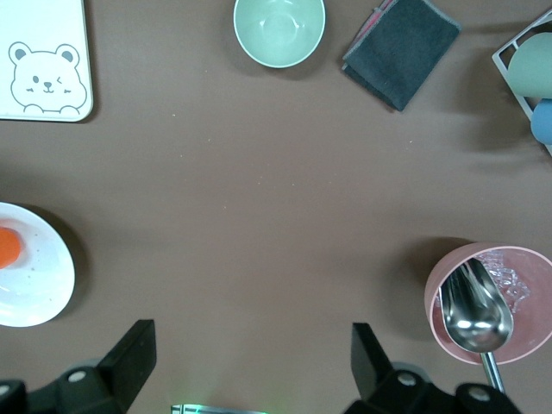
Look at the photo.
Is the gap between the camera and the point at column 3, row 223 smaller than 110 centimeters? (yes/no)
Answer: yes
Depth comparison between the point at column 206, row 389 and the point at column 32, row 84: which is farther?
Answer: The more distant is the point at column 206, row 389.
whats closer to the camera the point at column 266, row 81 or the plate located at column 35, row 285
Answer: That would be the point at column 266, row 81.
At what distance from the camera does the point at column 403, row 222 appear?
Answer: It's about 56.1 centimeters away.
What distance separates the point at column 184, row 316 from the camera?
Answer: Approximately 60.9 centimeters.
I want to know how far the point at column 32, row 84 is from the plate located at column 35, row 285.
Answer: I'd say 34.1 centimeters.
